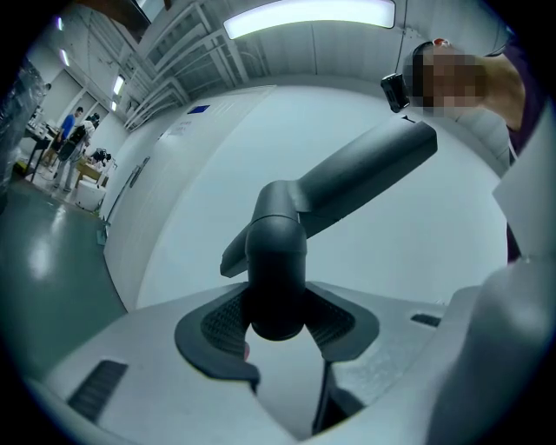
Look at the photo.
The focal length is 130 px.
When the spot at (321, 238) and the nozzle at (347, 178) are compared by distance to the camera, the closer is the nozzle at (347, 178).
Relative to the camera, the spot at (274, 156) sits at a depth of 58.8 cm.
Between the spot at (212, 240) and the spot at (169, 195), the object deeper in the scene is the spot at (169, 195).
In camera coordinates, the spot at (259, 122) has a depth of 70.8 cm.
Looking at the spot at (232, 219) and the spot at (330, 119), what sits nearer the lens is the spot at (232, 219).
